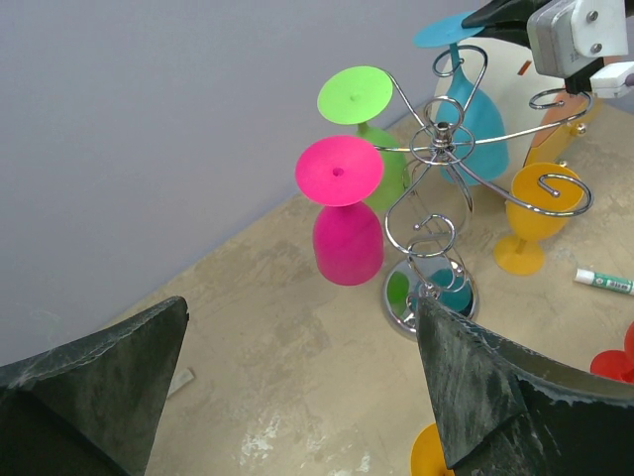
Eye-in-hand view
How far does the spot at (231, 251) lie from the point of view of this shot (millimeters)? Reply in plain English.
Answer: Estimated at 737 mm.
How far does the spot at (51, 250) lie from the point of view of this shot (millimeters)? Reply in plain English.
Answer: Estimated at 566 mm.
How far does the spot at (365, 59) lie from the point of view of this shot (millimeters)? Reply in plain English.
Answer: Estimated at 715 mm.
